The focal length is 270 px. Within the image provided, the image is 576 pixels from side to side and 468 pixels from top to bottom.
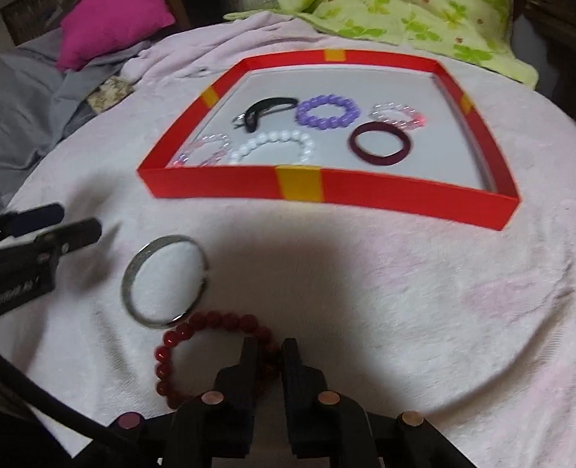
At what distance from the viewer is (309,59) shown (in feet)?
1.041

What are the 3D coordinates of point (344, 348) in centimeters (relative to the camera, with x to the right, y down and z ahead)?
(2.7, 5.1, 11.4)

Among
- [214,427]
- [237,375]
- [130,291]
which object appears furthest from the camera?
[130,291]

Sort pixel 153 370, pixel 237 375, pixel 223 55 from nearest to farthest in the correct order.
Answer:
pixel 237 375 < pixel 153 370 < pixel 223 55

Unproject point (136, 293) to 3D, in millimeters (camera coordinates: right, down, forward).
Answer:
(-97, 36, 151)

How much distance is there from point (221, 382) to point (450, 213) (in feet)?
0.497

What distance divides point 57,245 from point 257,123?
188 millimetres

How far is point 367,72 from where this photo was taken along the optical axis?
29.3cm

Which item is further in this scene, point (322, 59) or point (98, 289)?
point (322, 59)

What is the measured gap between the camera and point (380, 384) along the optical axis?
0.102 meters

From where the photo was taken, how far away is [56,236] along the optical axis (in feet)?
0.386

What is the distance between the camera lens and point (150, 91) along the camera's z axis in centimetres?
46.2

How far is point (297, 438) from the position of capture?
60mm

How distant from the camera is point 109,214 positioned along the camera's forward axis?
0.204 meters

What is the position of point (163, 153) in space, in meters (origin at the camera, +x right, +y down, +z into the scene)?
(-0.105, -0.073, 0.209)

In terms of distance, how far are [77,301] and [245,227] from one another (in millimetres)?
141

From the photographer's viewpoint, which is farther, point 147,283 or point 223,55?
point 223,55

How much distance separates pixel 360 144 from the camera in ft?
0.643

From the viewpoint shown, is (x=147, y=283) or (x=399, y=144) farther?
(x=399, y=144)

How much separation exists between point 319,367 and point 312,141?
15.4 cm

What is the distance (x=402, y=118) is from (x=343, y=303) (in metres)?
0.182

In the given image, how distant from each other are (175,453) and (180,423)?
1.1 centimetres

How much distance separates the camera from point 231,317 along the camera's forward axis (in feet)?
0.425
